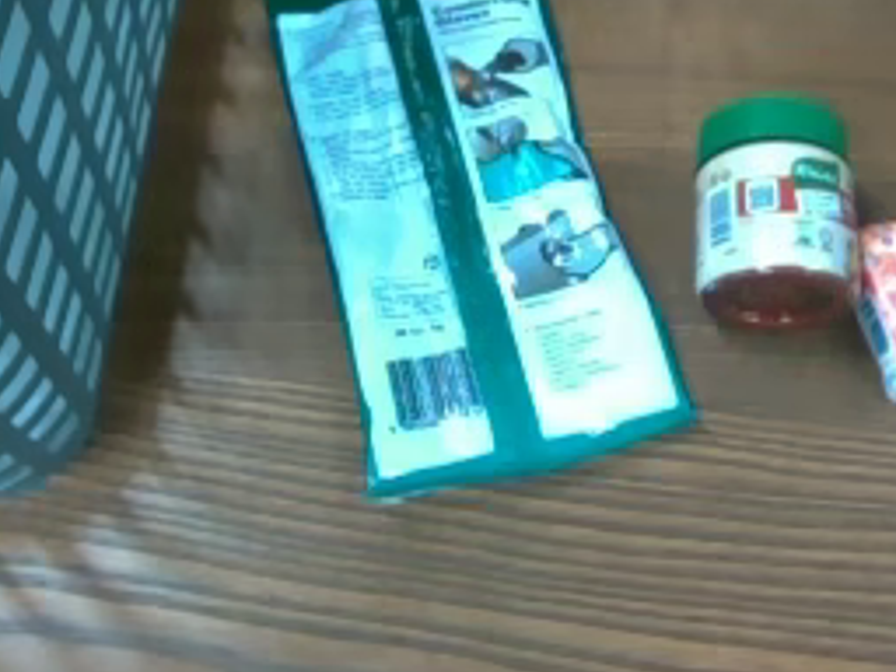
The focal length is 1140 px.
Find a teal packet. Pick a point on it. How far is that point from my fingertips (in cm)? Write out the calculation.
Where the fingertips would meet: at (485, 628), depth ≈ 9.5 cm
Teal packet: at (505, 330), depth ≈ 48.5 cm
Ahead = object depth - fingertip depth = 48.5 - 9.5 = 39.0 cm
Right of the fingertips ≈ 0.5 cm
Down from the fingertips ≈ 1.1 cm
Total distance = √(ahead² + right² + down²) = √(39.0² + 0.5² + 1.1²) = 39.0 cm
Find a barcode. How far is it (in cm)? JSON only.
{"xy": [435, 386], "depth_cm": 47.3}
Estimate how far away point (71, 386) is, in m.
0.406
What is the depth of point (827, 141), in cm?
47.7
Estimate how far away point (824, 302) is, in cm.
47.2
